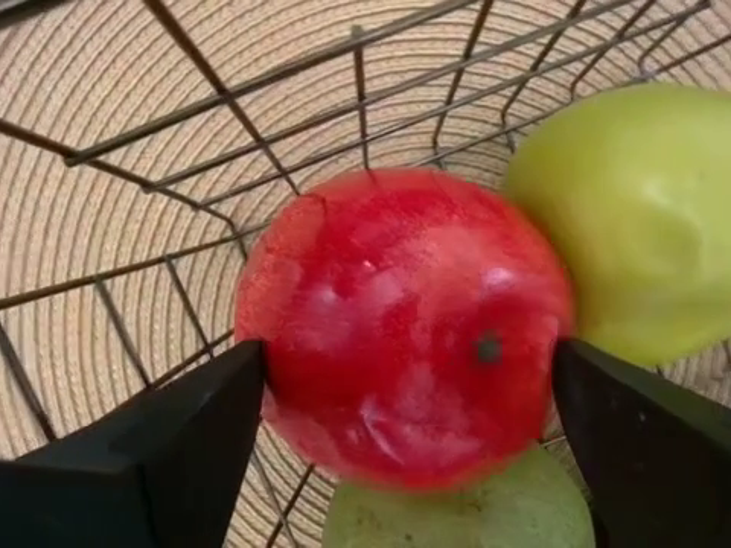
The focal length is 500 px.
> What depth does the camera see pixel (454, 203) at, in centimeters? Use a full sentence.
Pixel (454, 203) lies at roughly 10.3 cm from the camera.
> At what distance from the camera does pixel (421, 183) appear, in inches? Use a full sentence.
The range from the camera to pixel (421, 183) is 4.2 in.
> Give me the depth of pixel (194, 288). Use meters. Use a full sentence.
The depth of pixel (194, 288) is 0.181 m.
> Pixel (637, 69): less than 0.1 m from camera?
No.
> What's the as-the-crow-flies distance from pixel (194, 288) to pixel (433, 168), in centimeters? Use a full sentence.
Pixel (194, 288) and pixel (433, 168) sit about 9.8 cm from each other.
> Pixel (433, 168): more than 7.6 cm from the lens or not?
Yes.
